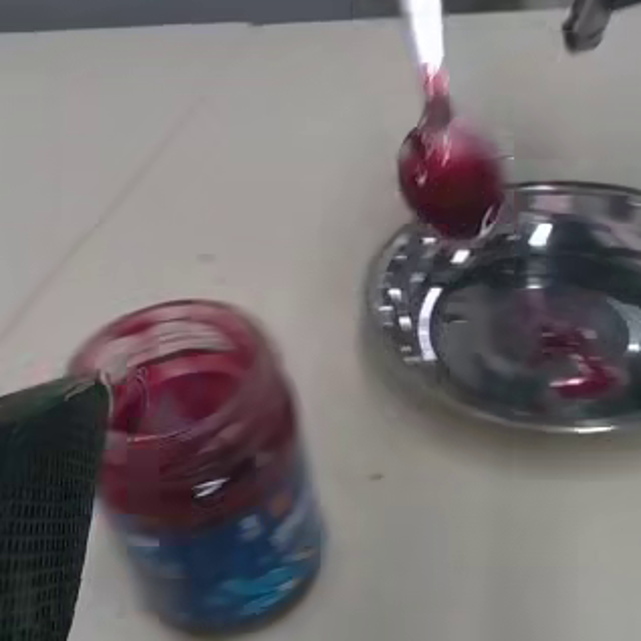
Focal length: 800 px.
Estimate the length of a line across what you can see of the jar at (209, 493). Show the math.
True span ≈ 9.0 cm
Endpoints: (161, 305), (244, 629)
Span in pixels = √((244 − 161)² + (629 − 305)²) = 334 px
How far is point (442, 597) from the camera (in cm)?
22.2
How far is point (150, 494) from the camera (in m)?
0.180
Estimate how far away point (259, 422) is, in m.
0.185
